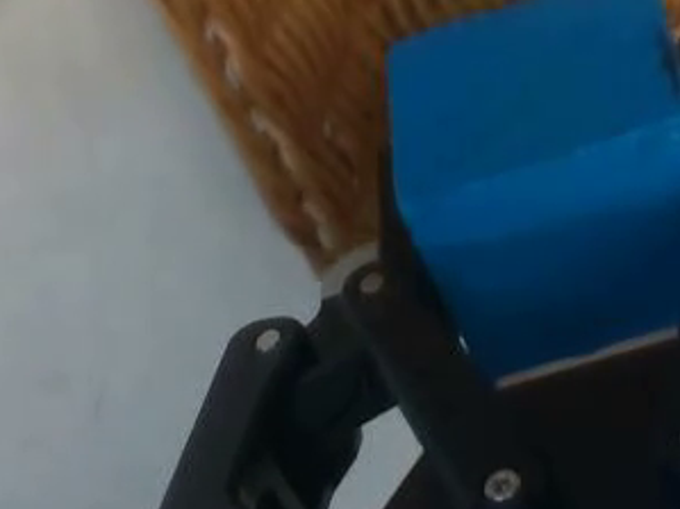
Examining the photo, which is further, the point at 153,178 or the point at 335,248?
the point at 153,178

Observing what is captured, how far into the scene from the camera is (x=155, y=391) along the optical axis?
427 mm

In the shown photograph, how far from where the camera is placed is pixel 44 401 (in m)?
0.428

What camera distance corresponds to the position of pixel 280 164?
30.2 cm

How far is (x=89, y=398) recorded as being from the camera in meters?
0.428

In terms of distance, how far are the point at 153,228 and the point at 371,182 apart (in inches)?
3.46

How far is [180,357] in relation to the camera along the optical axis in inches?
16.48

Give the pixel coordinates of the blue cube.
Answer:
(542, 160)

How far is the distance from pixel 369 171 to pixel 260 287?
0.290 ft

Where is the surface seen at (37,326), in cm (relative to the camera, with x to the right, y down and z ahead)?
(-8.9, 2.1, 41.0)

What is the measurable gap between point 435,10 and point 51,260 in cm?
13.5

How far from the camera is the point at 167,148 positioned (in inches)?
14.67

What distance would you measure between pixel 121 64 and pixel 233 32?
0.263 feet

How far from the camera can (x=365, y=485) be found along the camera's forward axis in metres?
0.458

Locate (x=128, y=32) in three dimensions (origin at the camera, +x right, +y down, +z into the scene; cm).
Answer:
(-5.2, -5.5, 35.2)

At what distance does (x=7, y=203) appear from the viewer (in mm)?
383
